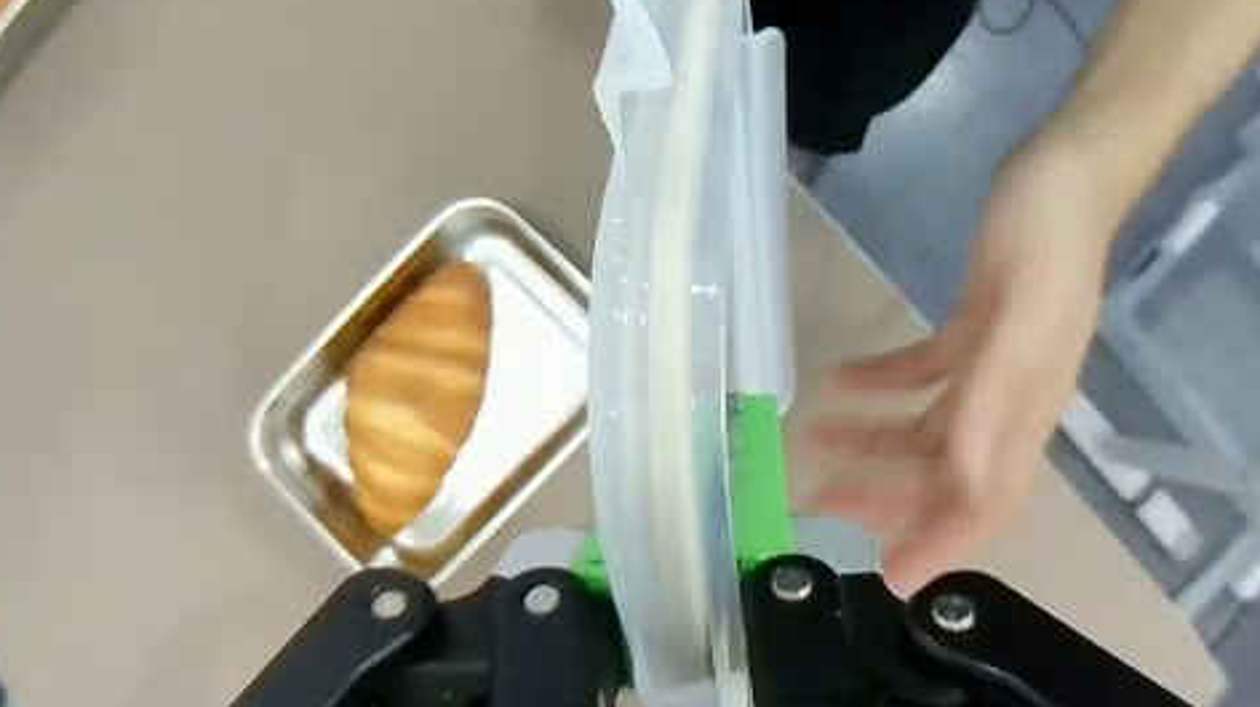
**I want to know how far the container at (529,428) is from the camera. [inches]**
about 20 inches

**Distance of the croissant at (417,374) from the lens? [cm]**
about 46 centimetres

